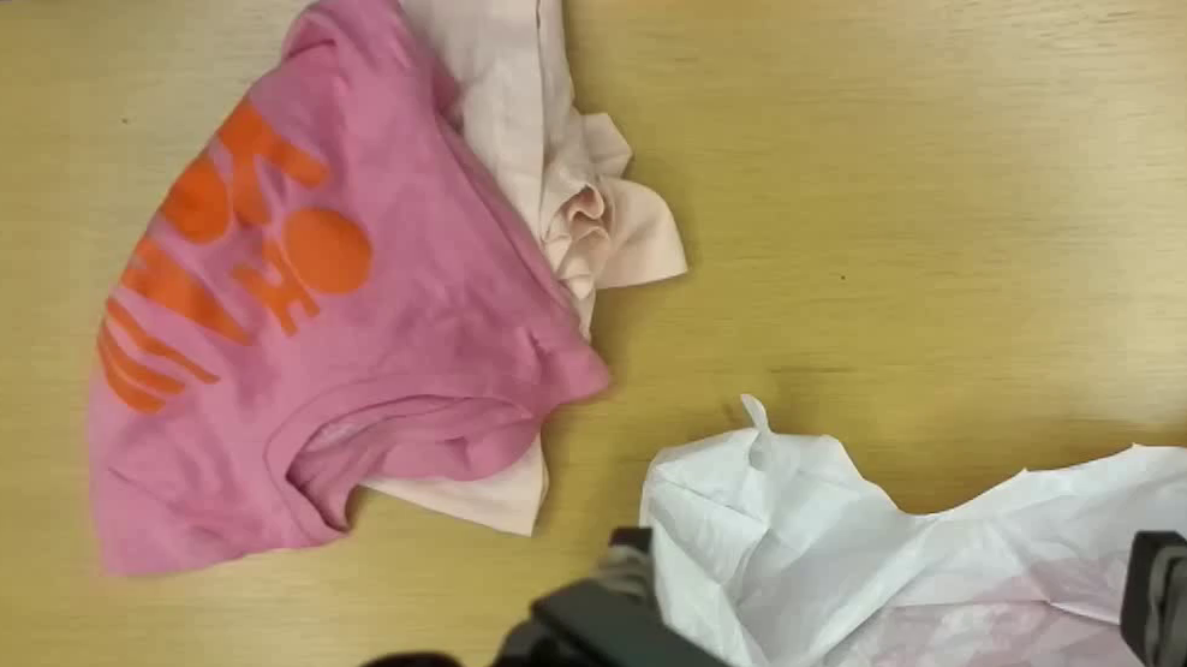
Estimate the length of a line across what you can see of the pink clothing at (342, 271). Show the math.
Real size ≈ 20.5 cm
Endpoints: (89, 408), (495, 190)
Size in the image = √((495 − 89)² + (408 − 190)²) = 461 px
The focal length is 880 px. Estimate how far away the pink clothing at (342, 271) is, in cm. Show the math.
Distance = focal length × real size / size in the image = 880 × 20.5 / 461 = 39.1 cm
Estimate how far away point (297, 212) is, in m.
0.351
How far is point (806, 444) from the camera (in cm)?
42.4
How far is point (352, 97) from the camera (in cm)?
35.7
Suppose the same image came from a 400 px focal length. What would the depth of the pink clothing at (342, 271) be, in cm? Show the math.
Distance = focal length × real size / size in the image = 400 × 20.5 / 461 = 17.8 cm
